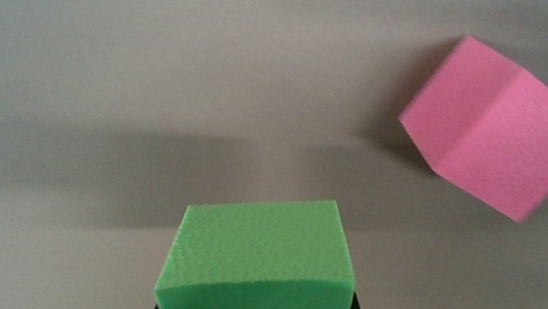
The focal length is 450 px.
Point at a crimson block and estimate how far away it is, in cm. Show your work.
Location: (500, 145)
Opposite edges: (457, 186), (538, 80)
Span in pixels = sqrt((538 - 457)^2 + (186 - 80)^2) = 133 px
Physical span: about 5.9 cm
Distance from the camera = focal length * physical span / span in pixels = 450 * 5.9 / 133 = 20.0 cm
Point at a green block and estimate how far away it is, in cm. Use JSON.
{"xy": [256, 268], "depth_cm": 13.7}
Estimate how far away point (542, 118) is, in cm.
20.0
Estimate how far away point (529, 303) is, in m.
0.344
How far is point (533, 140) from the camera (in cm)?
20.5
